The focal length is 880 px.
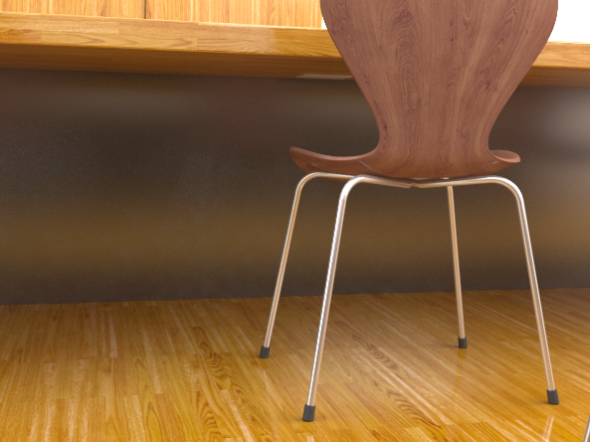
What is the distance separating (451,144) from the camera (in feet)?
4.53

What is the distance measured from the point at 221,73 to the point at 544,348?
1023 mm

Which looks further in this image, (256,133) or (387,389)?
(256,133)

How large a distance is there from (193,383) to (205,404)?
0.12m

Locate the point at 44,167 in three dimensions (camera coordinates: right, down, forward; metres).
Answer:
(-0.59, -0.13, 2.11)

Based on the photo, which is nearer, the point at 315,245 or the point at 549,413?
the point at 549,413

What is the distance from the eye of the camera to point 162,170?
217 centimetres

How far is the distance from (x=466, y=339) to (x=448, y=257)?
613mm

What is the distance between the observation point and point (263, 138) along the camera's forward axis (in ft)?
7.28

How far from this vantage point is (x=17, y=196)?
6.91 ft

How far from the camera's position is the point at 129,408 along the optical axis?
1.39m

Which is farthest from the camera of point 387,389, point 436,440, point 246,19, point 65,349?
point 246,19

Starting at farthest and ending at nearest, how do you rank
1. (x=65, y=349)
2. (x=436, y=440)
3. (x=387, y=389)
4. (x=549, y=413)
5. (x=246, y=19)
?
(x=246, y=19), (x=65, y=349), (x=387, y=389), (x=549, y=413), (x=436, y=440)

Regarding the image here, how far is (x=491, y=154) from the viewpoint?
140cm

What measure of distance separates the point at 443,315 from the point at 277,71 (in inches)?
27.3

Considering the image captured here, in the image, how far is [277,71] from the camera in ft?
6.32

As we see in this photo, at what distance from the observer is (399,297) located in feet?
7.52

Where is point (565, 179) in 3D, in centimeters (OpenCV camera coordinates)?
(75, -11, 242)

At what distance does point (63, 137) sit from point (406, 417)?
1.16 m

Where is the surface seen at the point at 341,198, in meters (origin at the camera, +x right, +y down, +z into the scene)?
(0.07, -0.03, 1.35)

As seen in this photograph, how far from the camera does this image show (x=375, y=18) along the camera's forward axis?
4.27 ft

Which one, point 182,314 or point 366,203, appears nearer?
point 182,314

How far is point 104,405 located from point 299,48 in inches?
25.9
